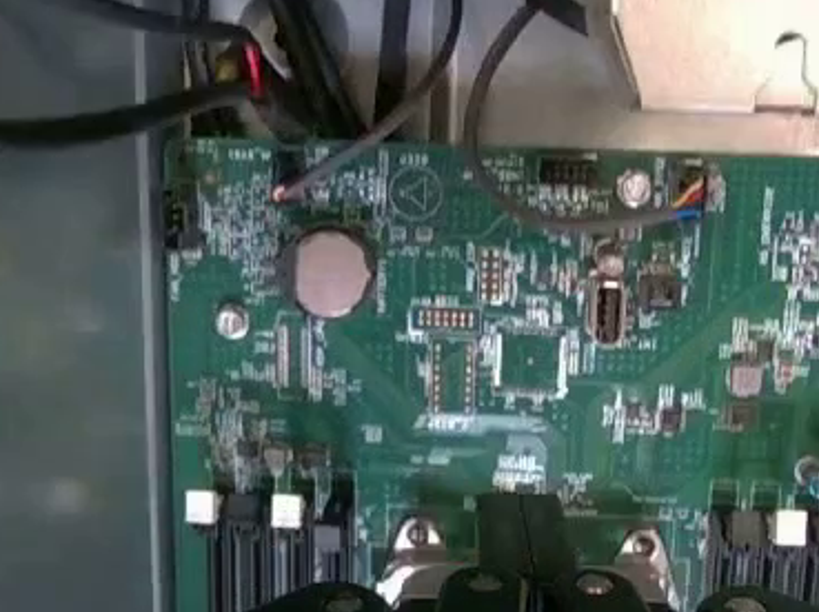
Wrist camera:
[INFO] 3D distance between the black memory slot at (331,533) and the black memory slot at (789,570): 111 millimeters
